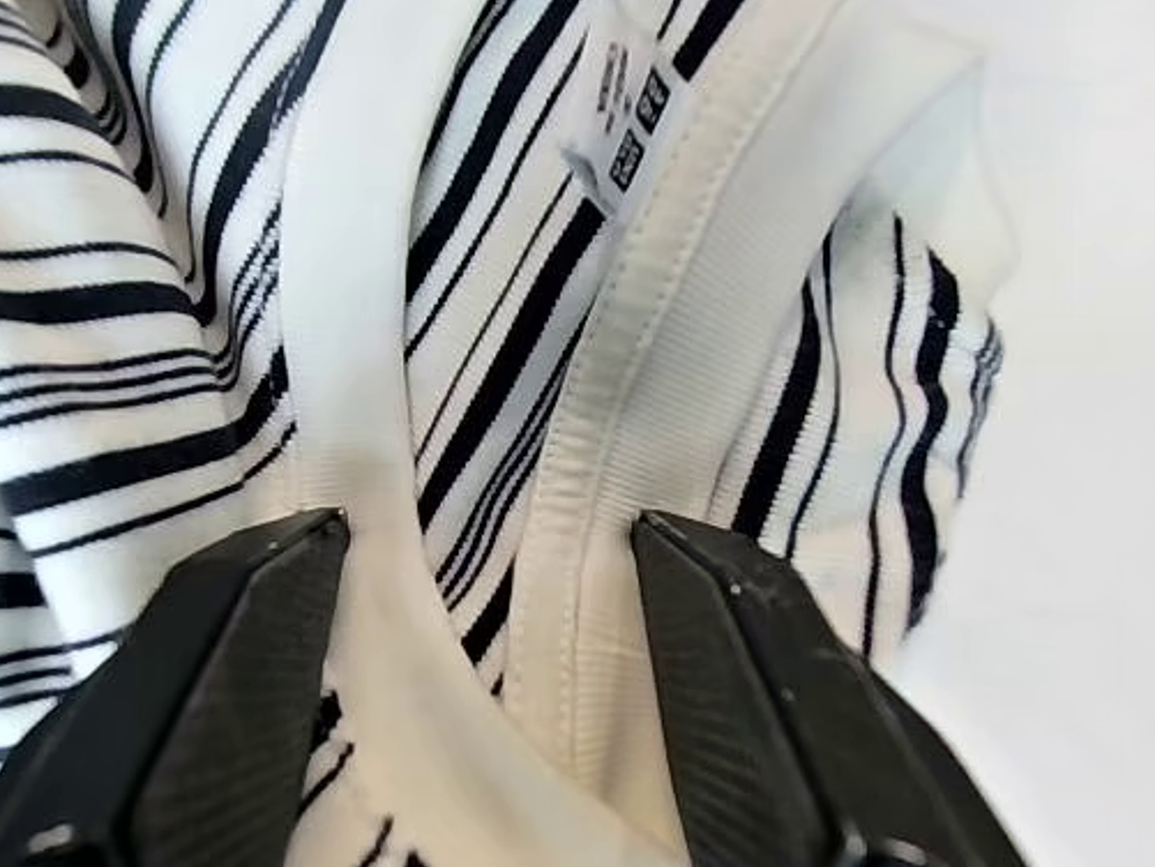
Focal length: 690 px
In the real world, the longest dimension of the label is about 0.026 m.
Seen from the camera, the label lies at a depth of 0.103 m.
